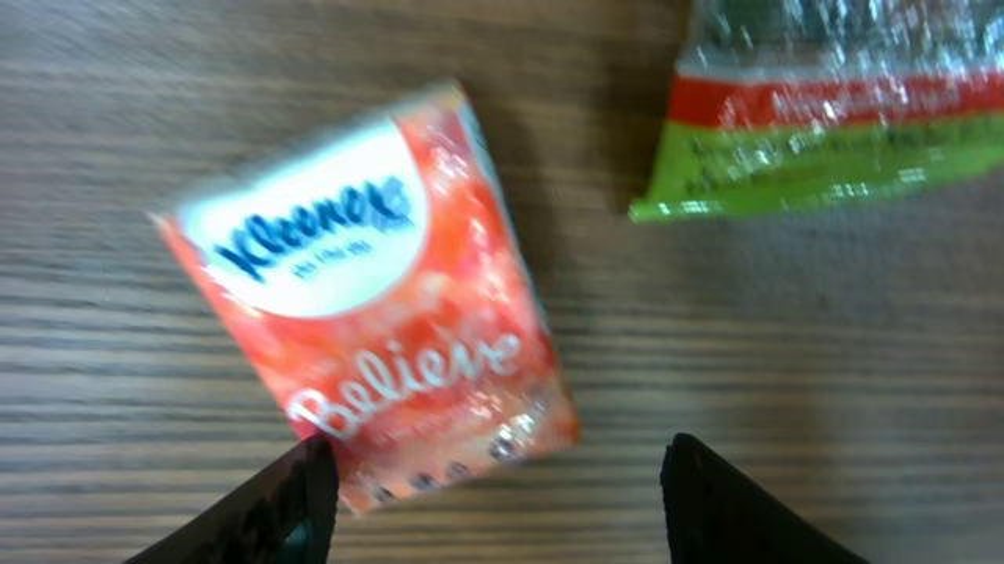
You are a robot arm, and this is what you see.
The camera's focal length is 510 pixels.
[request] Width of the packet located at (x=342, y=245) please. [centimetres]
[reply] around 5.1 centimetres
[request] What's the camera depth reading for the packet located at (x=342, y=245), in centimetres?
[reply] around 8.2 centimetres
